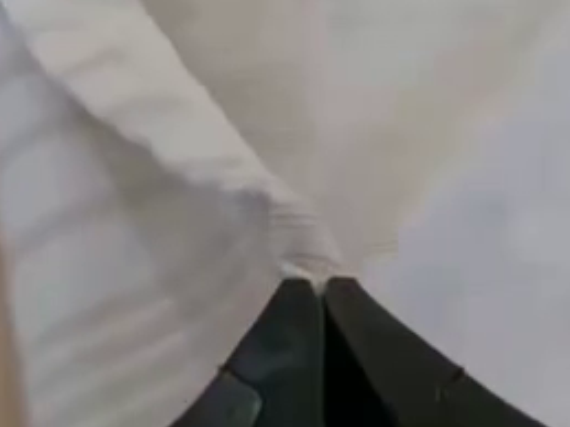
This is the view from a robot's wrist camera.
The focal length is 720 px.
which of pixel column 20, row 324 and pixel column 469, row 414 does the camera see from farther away pixel column 20, row 324
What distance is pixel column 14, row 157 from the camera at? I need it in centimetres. 17.4 cm
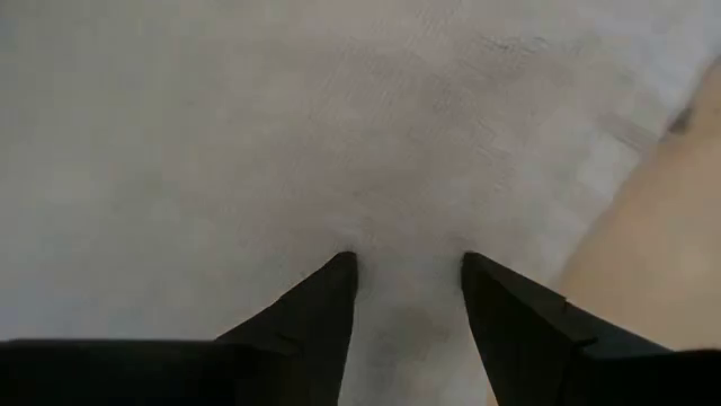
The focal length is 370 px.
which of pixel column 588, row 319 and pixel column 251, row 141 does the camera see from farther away pixel column 251, row 141
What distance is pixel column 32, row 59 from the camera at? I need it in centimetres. 9.6 cm
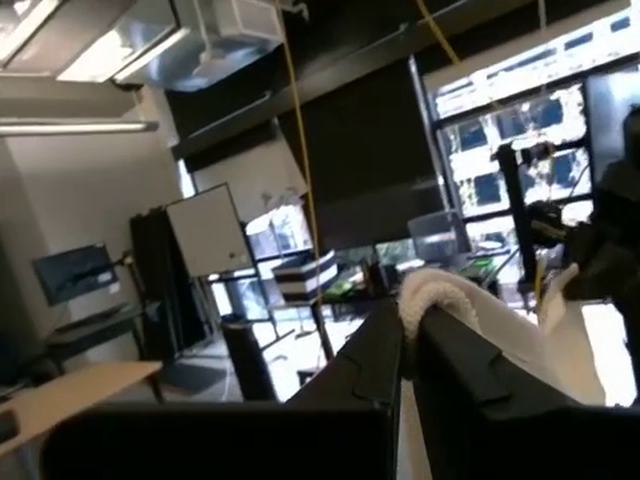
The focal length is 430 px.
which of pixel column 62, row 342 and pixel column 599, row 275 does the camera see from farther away pixel column 62, row 342
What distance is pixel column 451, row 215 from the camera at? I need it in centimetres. 292.4 cm
